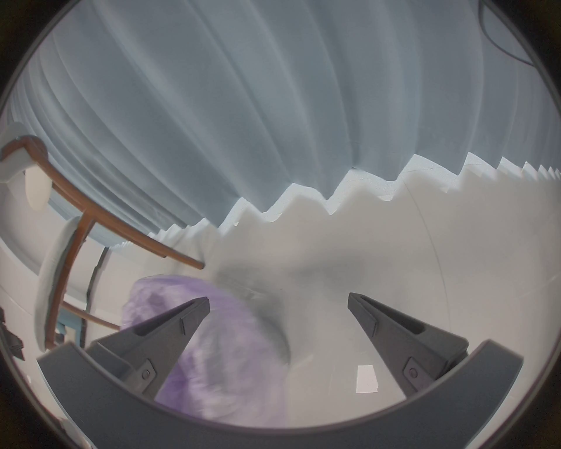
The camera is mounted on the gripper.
Query: is the camera less than 700 mm away from pixel (292, 315)
Result: Yes.
Query: is the camera less than 500 mm away from pixel (339, 131)
Result: Yes.
Query: is the camera less than 660 mm away from pixel (254, 111)
Result: Yes.
Query: is the camera less than 200 mm away from pixel (262, 121)
Result: No.
Query: is the camera less than 150 mm away from pixel (320, 307)
Result: No.
Query: is the camera less than 400 mm away from pixel (216, 210)
Result: No.
